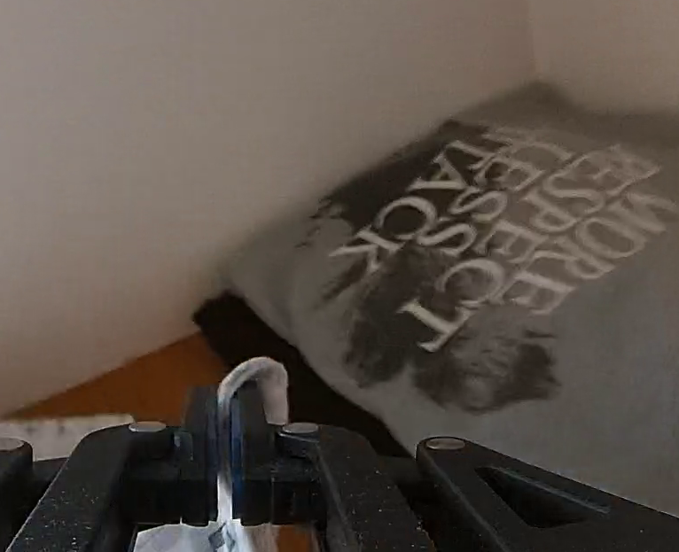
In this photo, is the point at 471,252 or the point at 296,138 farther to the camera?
the point at 296,138

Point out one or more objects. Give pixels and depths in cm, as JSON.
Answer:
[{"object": "grey printed shirt", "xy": [564, 285], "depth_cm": 29.2}]

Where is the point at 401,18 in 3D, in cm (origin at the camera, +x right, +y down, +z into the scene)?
(4.6, -17.4, 42.9)

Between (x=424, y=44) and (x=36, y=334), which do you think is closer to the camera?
(x=36, y=334)

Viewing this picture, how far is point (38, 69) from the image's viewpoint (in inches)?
12.38

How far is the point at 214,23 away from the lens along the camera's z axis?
1.188 feet

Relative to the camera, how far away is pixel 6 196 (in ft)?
1.067

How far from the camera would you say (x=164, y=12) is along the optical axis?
1.128 feet

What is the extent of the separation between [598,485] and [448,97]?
12.95 inches

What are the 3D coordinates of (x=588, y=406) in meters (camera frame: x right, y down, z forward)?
(0.094, 0.049, 0.234)

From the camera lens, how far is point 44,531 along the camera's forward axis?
0.209ft

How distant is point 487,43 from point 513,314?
268 millimetres

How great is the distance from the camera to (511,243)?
32.9cm

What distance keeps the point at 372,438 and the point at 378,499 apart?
206 mm

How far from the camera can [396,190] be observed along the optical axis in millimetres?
403

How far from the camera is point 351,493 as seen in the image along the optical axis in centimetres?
7.8

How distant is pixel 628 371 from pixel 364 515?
0.200m

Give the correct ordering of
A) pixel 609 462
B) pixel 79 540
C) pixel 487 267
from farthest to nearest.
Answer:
1. pixel 487 267
2. pixel 609 462
3. pixel 79 540
